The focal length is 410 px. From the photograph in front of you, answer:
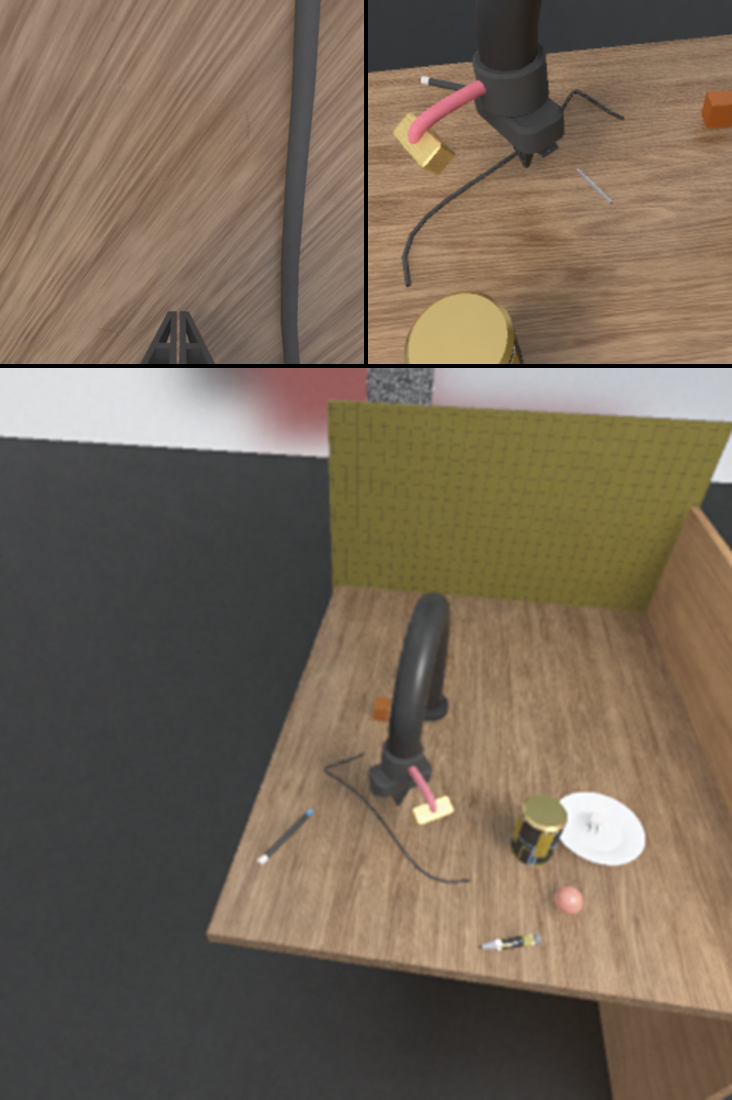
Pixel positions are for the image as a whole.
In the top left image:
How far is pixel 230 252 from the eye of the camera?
0.137 metres

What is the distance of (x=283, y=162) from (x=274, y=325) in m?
0.068

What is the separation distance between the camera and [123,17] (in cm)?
10.1

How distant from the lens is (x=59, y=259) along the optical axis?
13.8 centimetres

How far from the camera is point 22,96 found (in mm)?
111

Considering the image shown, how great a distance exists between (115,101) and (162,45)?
0.020 meters

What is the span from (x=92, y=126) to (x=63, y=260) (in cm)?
5.1

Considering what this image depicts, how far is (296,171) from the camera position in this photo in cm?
11.6

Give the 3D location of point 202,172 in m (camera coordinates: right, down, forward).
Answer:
(0.006, -0.003, 0.122)

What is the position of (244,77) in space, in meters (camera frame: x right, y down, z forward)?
(0.017, -0.028, 0.109)

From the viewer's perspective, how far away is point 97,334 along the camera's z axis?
0.511 feet

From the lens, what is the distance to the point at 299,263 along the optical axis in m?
0.139

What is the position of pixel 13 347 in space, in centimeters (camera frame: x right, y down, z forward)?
(-6.6, 6.5, 15.9)

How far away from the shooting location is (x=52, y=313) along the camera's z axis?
150 millimetres

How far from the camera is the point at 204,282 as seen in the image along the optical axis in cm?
14.3

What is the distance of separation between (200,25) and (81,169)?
0.054 meters
